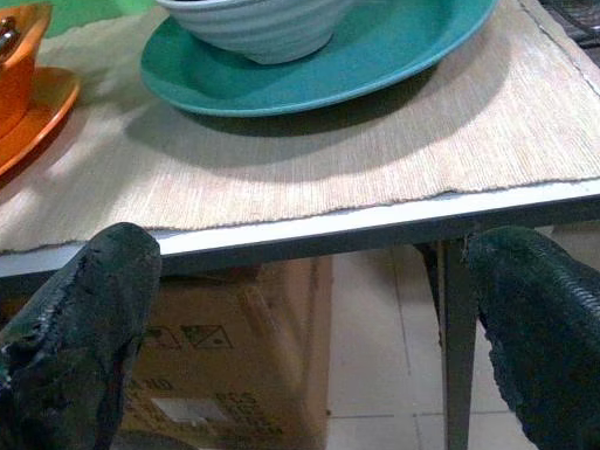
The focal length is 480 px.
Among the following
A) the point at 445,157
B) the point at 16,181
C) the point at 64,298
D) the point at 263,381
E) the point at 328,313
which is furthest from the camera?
the point at 328,313

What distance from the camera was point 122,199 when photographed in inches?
10.34

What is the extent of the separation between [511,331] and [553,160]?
0.497 feet

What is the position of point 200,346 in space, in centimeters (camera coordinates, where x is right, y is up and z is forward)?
(-11.7, -14.3, 56.2)

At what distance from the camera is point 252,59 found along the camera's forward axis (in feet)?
0.994

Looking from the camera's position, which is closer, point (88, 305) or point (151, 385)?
point (88, 305)

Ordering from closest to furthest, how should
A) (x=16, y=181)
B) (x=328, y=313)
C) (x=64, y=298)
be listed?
1. (x=64, y=298)
2. (x=16, y=181)
3. (x=328, y=313)

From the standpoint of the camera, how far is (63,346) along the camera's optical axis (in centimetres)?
6.3

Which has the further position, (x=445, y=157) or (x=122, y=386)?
(x=445, y=157)

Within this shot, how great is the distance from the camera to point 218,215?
9.24 inches

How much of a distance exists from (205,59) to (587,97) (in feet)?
0.774

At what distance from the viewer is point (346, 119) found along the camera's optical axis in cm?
26.2

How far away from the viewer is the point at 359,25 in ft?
1.030

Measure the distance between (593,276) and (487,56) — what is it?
0.229 m

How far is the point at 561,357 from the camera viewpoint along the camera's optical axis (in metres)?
0.070

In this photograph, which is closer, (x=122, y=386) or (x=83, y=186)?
(x=122, y=386)

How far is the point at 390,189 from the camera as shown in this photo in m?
0.220

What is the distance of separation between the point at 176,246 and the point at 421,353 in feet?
2.375

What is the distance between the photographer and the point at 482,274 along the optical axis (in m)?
0.093

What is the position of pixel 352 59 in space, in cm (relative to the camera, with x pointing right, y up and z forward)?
(3.2, 10.2, 29.0)

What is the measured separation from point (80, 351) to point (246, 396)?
64.5 cm

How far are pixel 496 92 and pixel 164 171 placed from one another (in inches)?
7.27

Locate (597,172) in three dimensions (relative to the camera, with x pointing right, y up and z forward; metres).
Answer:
(0.122, 0.022, 0.199)
